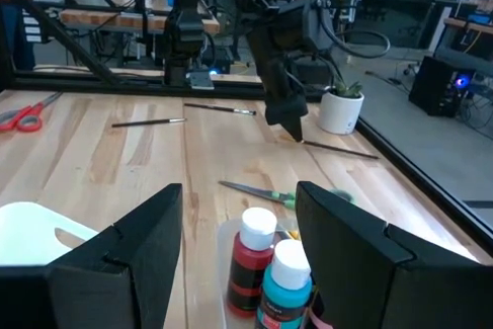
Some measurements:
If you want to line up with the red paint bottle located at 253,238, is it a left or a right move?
Right, no doubt.
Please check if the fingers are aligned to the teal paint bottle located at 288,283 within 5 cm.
Nope
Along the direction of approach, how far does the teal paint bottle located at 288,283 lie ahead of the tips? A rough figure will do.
Around 8 cm forward.
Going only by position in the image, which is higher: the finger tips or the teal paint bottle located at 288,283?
The finger tips are higher in the image.
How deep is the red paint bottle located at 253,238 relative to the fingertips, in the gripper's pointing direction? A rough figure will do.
Close to 11 cm.
